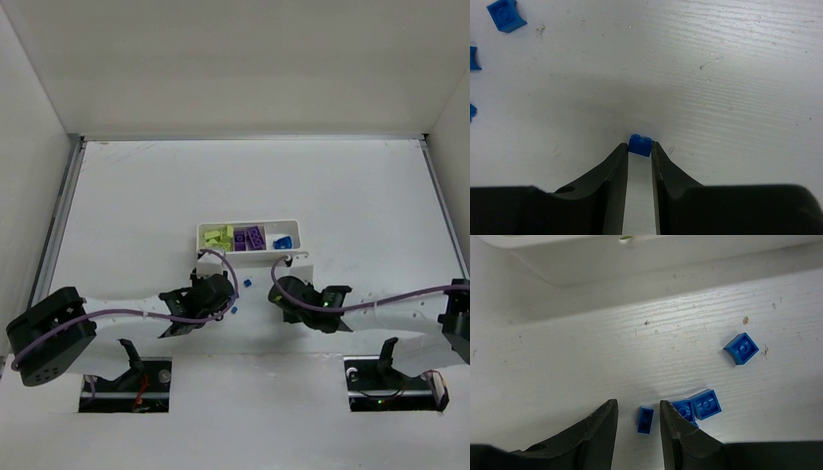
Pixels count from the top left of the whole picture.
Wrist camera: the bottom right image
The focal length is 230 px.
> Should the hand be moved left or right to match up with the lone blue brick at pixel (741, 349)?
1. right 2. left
1
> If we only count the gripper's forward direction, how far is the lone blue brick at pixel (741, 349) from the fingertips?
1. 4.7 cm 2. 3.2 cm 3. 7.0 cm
2
